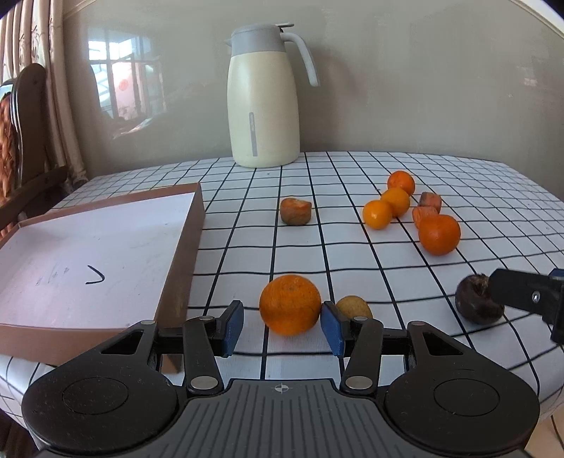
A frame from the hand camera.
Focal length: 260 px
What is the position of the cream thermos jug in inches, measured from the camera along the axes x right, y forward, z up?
(-1.3, 16.0, 9.2)

